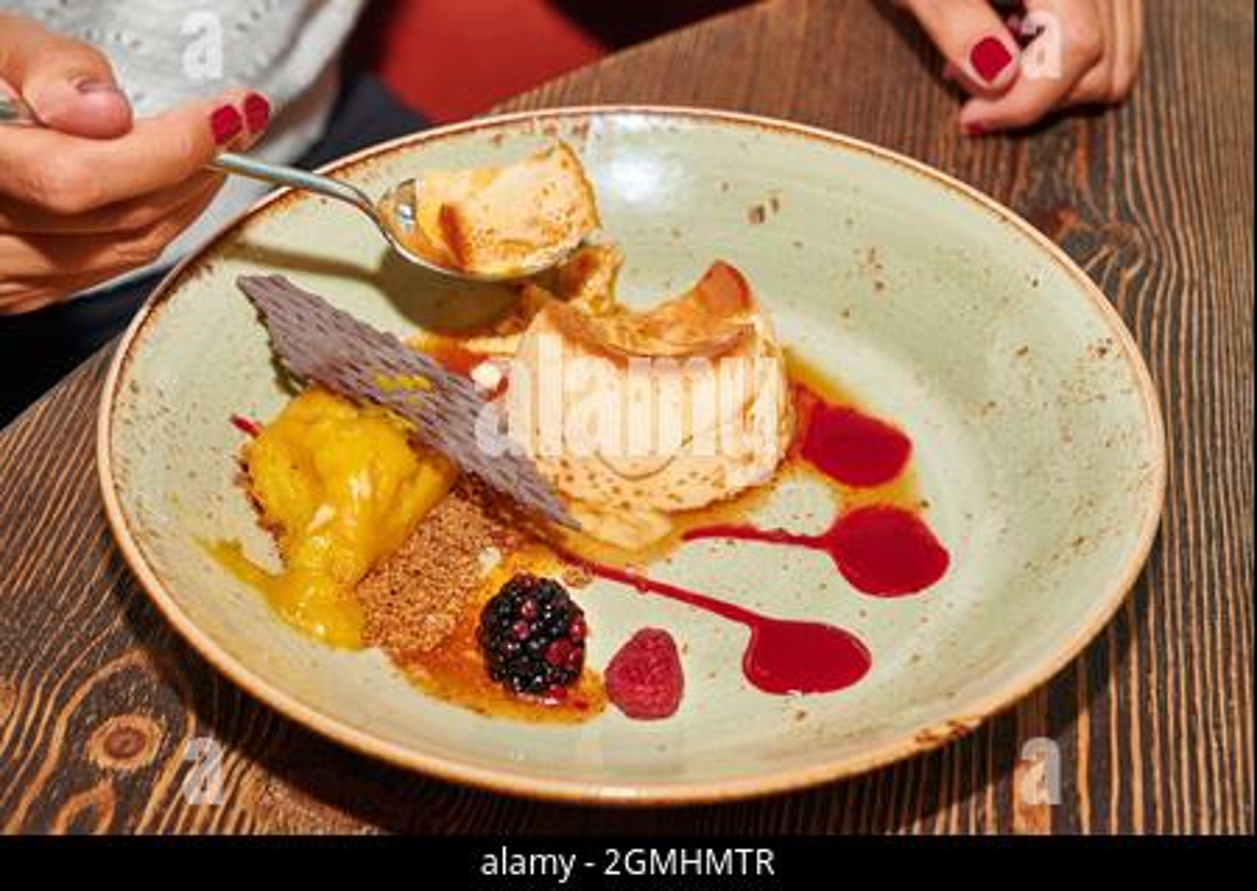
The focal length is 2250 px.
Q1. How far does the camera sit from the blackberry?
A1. 20.4 inches

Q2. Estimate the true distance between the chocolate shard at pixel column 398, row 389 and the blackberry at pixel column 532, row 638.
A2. 3.0 inches

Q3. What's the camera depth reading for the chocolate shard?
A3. 21.7 inches

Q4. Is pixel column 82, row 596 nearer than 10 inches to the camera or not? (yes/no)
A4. no

